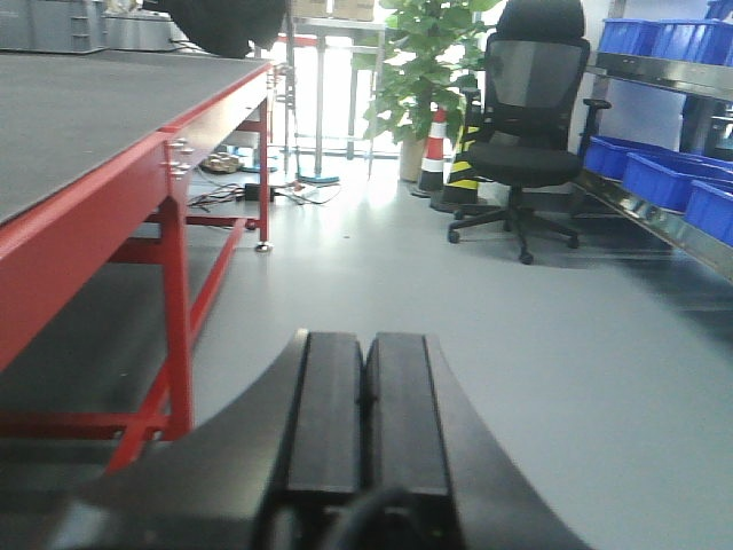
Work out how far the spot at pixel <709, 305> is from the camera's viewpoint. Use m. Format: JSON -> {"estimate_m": 2.215}
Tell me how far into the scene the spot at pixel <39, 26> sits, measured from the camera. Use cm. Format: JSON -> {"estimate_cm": 205.8}
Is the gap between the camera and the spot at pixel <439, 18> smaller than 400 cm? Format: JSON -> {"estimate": true}
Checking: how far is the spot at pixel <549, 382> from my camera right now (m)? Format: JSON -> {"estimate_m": 1.666}
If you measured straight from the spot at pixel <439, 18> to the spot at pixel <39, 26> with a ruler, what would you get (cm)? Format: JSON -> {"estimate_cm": 209.2}
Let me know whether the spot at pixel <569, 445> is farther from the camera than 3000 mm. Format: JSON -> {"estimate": false}
